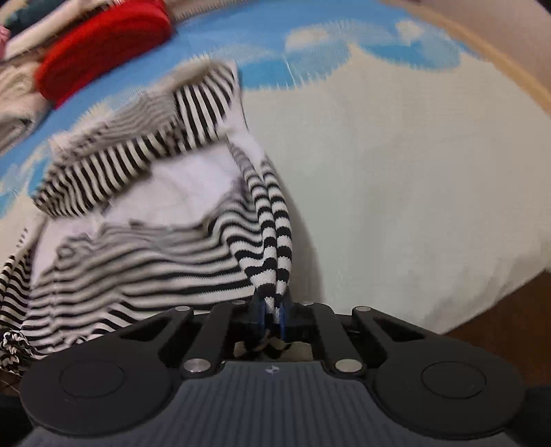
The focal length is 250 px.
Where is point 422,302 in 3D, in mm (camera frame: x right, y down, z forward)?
(138, 65, 199)

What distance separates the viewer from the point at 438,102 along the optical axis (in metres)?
0.316

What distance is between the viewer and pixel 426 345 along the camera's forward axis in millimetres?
59

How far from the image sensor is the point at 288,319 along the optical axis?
0.305 ft

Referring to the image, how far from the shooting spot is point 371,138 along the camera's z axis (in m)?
0.299

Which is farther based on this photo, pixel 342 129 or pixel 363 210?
pixel 342 129

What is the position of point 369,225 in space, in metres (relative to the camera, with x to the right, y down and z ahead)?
(0.098, -0.005, 0.244)

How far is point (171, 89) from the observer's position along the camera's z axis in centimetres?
40.7

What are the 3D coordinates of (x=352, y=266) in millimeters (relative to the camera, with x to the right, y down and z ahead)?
(75, 33, 230)

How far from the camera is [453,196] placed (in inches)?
9.46

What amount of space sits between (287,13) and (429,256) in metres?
0.878

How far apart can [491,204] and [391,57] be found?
37.1 centimetres

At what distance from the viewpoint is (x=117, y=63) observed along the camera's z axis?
2.231 ft

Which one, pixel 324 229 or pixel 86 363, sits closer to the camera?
pixel 86 363

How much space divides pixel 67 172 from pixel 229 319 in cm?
39.0

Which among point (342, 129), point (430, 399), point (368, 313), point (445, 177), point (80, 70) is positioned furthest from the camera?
point (80, 70)

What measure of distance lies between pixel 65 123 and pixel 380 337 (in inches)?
37.64

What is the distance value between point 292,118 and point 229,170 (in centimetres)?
13.0

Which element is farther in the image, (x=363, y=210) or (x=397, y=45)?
(x=397, y=45)

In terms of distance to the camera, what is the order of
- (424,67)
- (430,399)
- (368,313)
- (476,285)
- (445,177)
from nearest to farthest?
1. (430,399)
2. (368,313)
3. (476,285)
4. (445,177)
5. (424,67)

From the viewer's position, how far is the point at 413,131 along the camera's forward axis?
294 mm

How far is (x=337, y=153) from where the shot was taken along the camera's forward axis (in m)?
0.296

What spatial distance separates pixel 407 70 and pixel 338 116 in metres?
0.225
